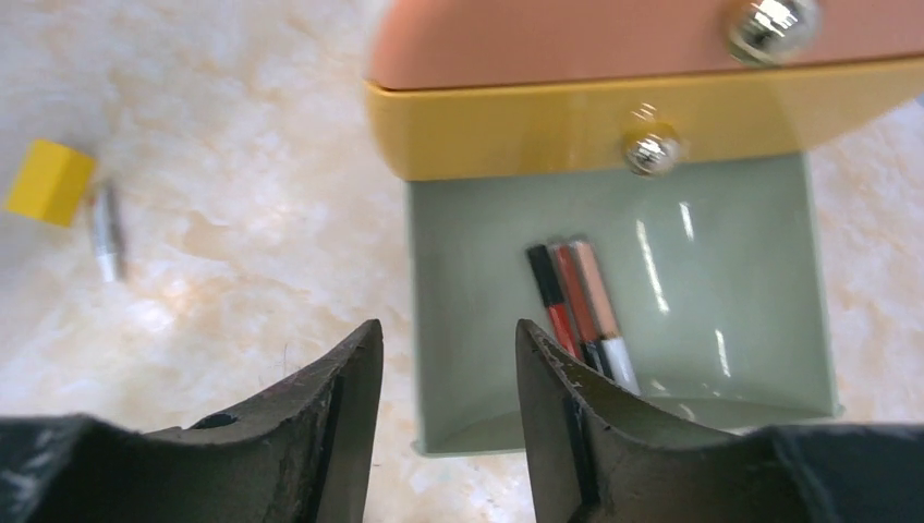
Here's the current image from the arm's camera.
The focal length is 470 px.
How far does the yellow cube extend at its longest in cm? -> 4.9
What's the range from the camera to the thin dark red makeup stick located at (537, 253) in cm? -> 30.3
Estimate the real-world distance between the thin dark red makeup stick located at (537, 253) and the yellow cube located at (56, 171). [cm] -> 31.2
